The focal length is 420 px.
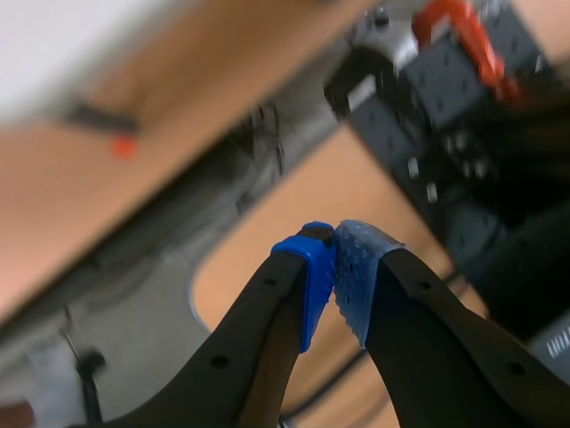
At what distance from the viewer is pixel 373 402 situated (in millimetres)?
431

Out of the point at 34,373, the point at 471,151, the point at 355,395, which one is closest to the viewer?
the point at 471,151

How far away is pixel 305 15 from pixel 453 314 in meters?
0.373

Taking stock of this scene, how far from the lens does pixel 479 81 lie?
0.383 meters

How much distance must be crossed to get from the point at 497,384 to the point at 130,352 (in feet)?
4.377

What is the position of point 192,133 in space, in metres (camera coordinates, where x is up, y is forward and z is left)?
(0.078, 0.402, 0.088)

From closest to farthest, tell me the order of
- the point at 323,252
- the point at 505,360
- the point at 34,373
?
the point at 505,360 < the point at 323,252 < the point at 34,373

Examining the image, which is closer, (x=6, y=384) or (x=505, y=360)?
(x=505, y=360)

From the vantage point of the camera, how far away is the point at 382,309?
10.1cm

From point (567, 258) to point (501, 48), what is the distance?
215mm

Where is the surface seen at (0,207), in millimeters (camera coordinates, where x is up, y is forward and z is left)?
(6, 409, 278)

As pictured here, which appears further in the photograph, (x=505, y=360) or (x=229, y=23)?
(x=229, y=23)

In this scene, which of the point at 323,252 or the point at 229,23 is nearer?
the point at 323,252

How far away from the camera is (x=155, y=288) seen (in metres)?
1.213

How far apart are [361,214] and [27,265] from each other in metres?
0.337

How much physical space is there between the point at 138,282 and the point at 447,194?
102.3cm

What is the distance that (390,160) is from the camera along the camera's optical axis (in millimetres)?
396

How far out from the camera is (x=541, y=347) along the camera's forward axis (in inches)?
13.54

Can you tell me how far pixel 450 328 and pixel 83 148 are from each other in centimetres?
40.5

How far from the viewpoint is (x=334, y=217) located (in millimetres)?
408

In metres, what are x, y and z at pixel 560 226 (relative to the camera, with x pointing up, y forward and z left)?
(-0.013, 0.401, -0.274)

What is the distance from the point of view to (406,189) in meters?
0.398

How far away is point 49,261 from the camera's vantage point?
418mm
